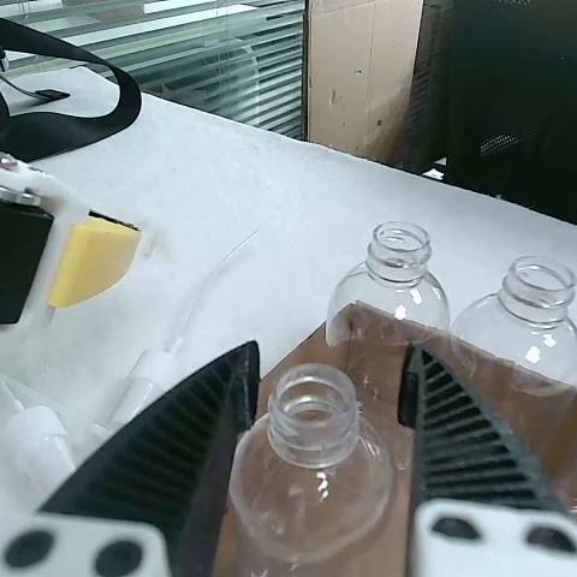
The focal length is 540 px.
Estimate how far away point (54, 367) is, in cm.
27.6
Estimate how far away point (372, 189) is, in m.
0.411
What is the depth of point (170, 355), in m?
0.277
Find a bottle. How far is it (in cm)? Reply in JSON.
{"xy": [521, 323], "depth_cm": 16.8}
